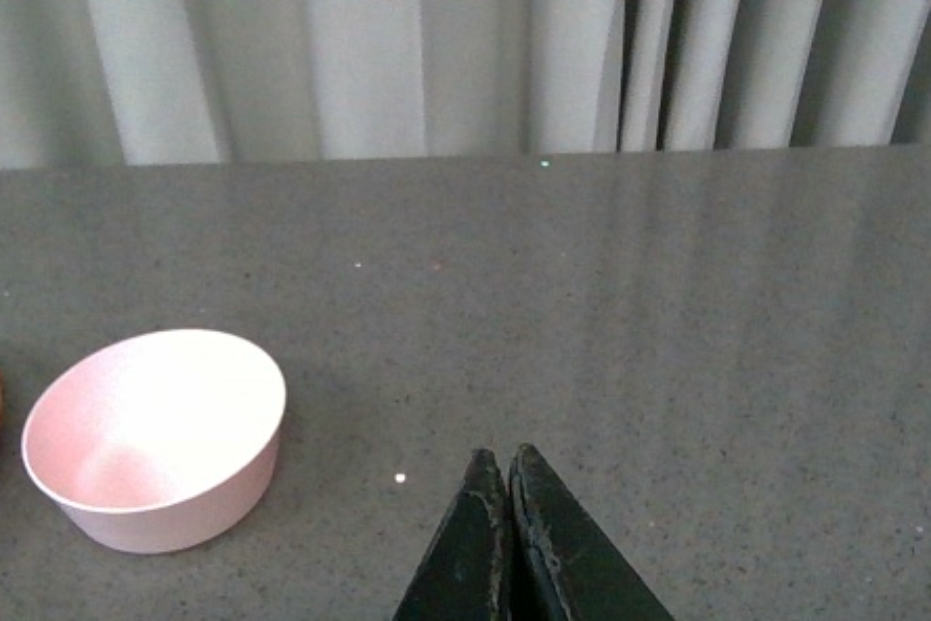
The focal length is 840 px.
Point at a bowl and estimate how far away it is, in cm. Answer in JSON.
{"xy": [152, 441], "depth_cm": 42.4}
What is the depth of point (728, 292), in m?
0.54
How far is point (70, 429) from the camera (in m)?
0.40
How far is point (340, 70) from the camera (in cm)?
67.9
